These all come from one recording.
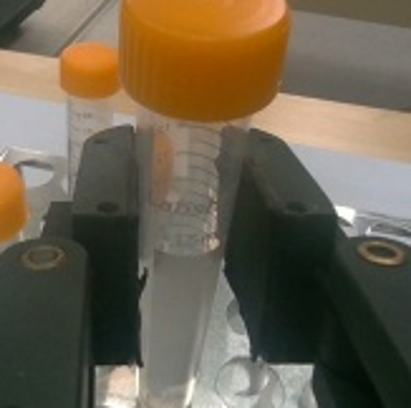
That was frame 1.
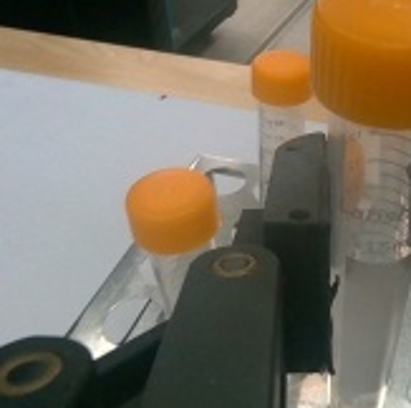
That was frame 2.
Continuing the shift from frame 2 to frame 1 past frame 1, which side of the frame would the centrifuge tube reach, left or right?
left
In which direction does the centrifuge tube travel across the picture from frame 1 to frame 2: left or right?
right
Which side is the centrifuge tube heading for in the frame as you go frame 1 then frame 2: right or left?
right
